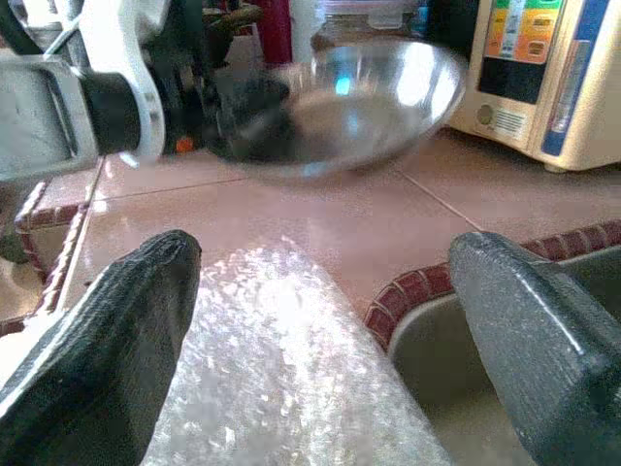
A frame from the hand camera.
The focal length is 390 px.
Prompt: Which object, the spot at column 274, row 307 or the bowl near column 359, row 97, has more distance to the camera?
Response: The bowl near column 359, row 97.

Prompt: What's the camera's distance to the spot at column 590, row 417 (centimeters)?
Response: 5.6 cm.

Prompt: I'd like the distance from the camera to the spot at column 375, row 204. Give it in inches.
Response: 12.8 in.

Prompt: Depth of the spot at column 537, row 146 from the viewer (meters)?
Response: 0.337 m.

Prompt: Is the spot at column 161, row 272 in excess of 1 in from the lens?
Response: Yes.

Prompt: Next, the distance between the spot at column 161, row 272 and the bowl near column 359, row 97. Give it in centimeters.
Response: 26.5 cm.

